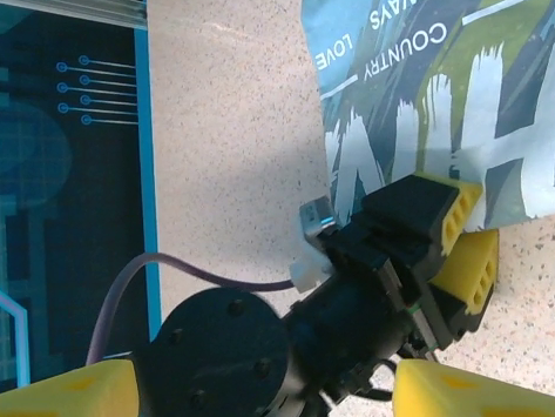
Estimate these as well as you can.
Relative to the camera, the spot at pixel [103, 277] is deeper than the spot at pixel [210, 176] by 19.7 cm.
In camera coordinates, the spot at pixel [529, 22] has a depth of 24.5 cm.
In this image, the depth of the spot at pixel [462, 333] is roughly 27.7 cm.
